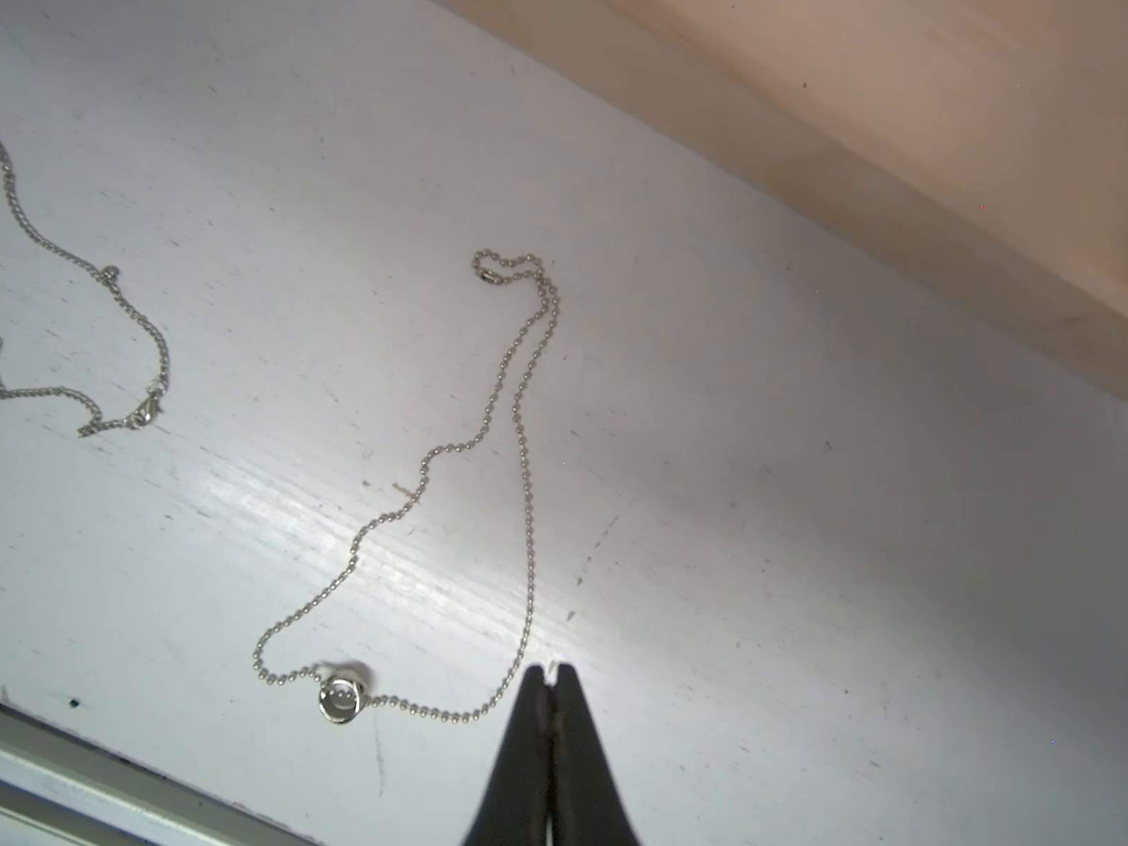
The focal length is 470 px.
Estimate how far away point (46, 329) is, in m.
0.147
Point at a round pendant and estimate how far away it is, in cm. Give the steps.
Location: (341, 689)
Endpoints: (321, 712), (361, 679)
Apparent size = √((361 - 321)² + (712 - 679)²) = 52 px
Real size ≈ 1.8 cm
Depth = focal length × real size / apparent size = 470 × 1.8 / 52 = 16.3 cm
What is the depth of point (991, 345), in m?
0.180
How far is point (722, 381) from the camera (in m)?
0.171
